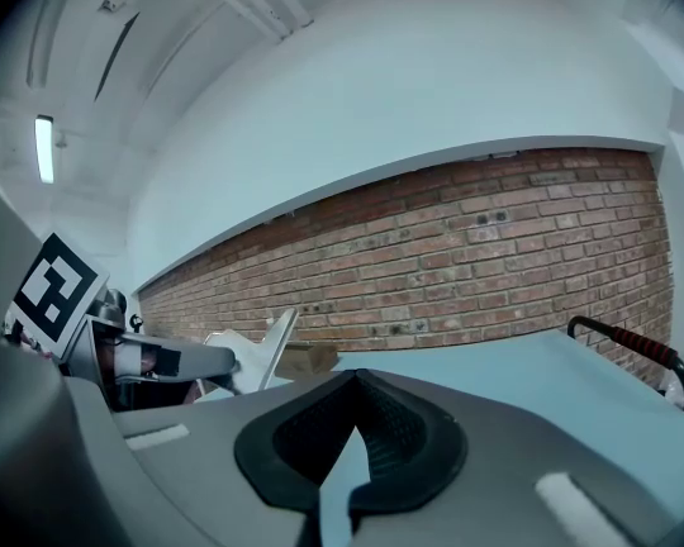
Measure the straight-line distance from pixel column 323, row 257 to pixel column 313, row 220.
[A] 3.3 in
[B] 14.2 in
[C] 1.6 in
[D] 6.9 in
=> D
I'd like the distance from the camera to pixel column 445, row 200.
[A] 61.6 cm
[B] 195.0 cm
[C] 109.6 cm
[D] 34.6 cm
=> A
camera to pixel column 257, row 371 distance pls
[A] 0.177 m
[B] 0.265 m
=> A
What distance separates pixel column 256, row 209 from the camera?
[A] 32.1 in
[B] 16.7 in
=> A
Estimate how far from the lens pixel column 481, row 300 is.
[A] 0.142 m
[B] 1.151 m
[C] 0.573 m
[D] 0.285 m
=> C
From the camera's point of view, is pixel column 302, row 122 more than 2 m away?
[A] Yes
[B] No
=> B
